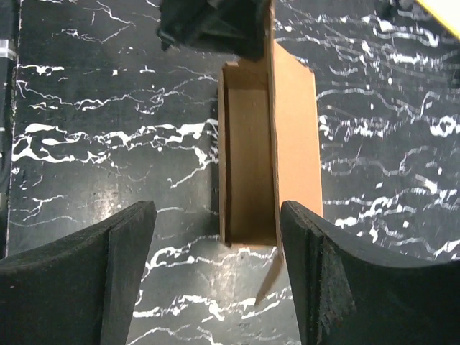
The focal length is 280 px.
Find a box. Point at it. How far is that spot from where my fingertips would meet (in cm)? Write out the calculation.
Where the fingertips would meet: at (215, 207), depth ≈ 14.9 cm
Box: at (286, 175), depth ≈ 21.6 cm
Ahead = object depth - fingertip depth = 21.6 - 14.9 = 6.7 cm
Right of the fingertips ≈ 5.1 cm
Down from the fingertips ≈ -1.6 cm
Distance = √(ahead² + right² + down²) = √(6.7² + 5.1² + (-1.6)²) = 8.6 cm
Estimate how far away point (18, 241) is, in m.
0.271
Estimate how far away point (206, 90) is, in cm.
32.6
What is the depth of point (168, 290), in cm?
29.0
